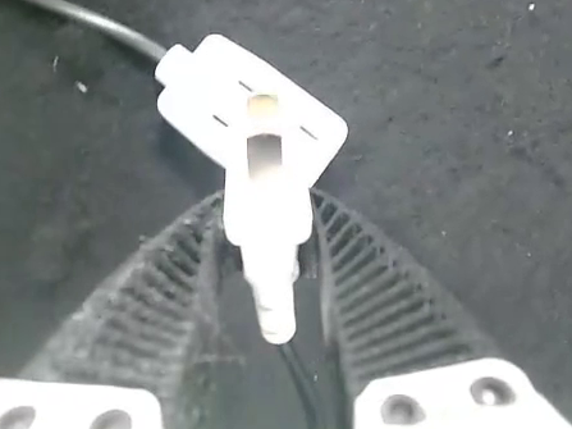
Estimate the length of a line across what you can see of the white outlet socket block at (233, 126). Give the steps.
True size ≈ 3.1 cm
Opposite edges: (211, 158), (276, 69)
Size in the image = √((276 - 211)² + (158 - 69)²) = 110 px
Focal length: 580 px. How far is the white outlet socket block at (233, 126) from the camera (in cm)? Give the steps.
Distance = focal length × true size / size in the image = 580 × 3.1 / 110 = 16.3 cm
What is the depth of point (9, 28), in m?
0.17
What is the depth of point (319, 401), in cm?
17.1
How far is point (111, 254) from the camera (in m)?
0.17
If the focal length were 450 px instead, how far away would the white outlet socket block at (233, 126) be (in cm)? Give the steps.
Distance = focal length × true size / size in the image = 450 × 3.1 / 110 = 12.7 cm
